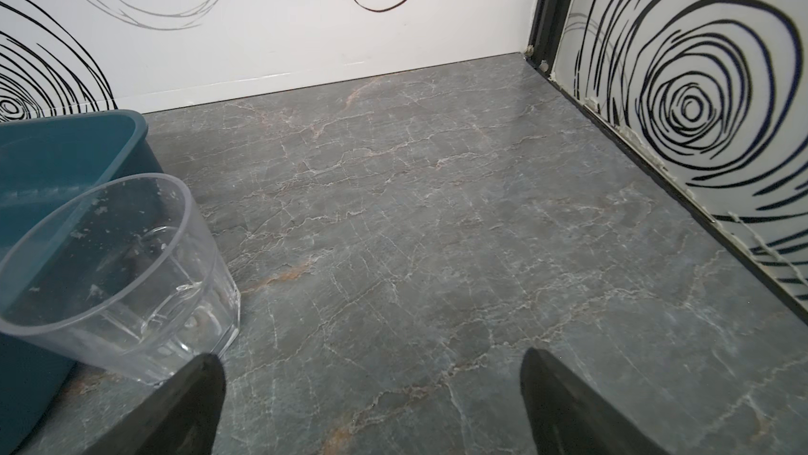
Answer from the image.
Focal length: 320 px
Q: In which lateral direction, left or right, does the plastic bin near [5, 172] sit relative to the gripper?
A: left
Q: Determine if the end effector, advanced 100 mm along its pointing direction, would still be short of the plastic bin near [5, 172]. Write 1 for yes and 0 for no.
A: 1
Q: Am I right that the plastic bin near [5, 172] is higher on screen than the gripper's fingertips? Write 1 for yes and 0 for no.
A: 1
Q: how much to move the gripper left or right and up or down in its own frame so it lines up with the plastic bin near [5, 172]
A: 341 mm to the left, 39 mm down
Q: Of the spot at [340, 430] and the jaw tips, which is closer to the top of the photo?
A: the jaw tips
